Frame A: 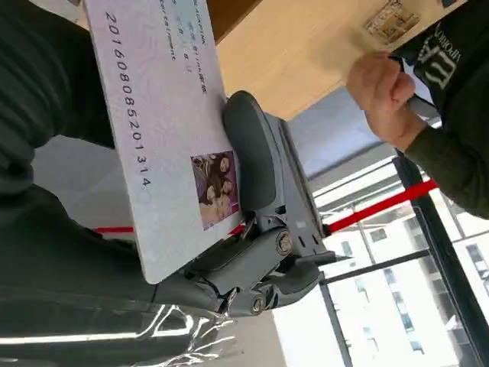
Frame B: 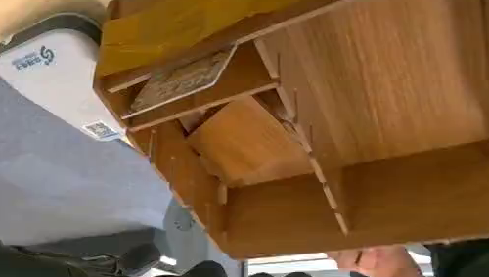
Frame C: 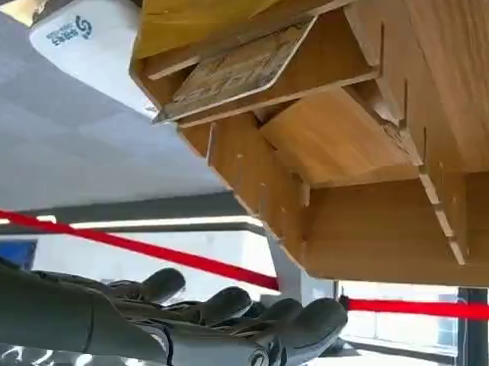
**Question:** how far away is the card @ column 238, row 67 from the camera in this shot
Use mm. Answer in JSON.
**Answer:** {"value_mm": 153}

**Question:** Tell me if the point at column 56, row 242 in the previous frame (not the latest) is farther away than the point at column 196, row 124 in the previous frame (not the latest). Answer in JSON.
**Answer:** {"value": true}

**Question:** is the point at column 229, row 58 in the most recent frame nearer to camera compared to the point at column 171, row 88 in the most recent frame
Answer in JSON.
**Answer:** {"value": true}

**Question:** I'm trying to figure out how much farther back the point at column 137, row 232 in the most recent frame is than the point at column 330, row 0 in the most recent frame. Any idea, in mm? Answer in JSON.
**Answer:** {"value_mm": 3501}

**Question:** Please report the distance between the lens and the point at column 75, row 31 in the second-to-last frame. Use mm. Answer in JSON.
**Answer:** {"value_mm": 275}

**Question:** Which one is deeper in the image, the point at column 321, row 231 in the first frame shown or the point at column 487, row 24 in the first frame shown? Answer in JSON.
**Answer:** {"value": "point at column 321, row 231 in the first frame shown"}

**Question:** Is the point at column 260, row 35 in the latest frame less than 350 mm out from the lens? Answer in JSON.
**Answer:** {"value": true}

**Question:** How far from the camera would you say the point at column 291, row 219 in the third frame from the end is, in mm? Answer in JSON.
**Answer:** {"value_mm": 1328}

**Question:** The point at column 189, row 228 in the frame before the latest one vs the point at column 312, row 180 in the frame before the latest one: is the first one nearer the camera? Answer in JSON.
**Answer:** {"value": false}

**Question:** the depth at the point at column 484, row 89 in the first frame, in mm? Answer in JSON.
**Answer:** {"value_mm": 685}

